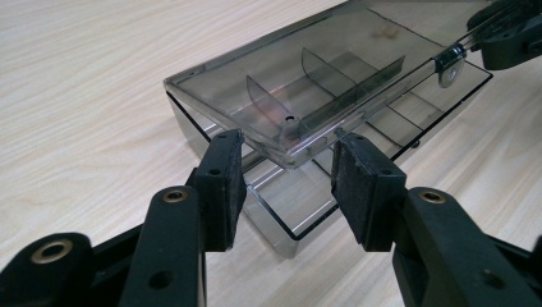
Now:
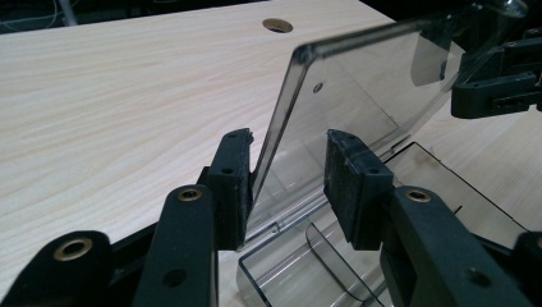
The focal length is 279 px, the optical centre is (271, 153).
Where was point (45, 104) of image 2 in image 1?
[21, 35]
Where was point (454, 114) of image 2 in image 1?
moved
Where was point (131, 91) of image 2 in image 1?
[97, 18]
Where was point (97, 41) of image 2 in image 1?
out of view
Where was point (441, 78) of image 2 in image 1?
moved
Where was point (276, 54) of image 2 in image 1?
out of view
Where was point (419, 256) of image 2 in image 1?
on the gripper
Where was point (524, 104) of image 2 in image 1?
moved
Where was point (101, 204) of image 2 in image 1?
[74, 98]
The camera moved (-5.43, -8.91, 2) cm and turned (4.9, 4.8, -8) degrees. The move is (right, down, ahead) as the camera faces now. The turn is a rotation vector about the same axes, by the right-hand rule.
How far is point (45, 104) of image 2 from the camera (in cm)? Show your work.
In image 1: (21, 35)
Lens distortion: small
Corrected for the turn = (21, 35) rotated by (-4.9, -4.8, 8) degrees = (5, 18)
Shift in y = 18 - 104 = -86 px
Pixels from centre = 18 - 153 = -135 px
Depth = (focal length × move down - pixels from centre × move ahead) / shift = (279 × (-8.91) - (-135) × 2) / (-86) = (-2485.89 - (-270)) / (-86) = -2215.89 / (-86) = 25.8 cm
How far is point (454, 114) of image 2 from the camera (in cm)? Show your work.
In image 1: it moved, so can't triangulate
Depth ≈ 18.6 cm
